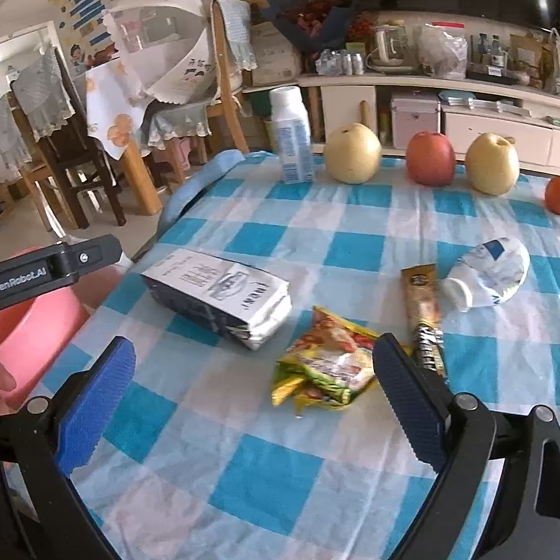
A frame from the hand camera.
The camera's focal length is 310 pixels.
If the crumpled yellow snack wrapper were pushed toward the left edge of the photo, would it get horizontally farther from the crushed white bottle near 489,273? yes
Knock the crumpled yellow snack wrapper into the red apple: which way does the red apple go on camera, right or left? right
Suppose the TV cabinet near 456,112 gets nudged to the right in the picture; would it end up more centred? no
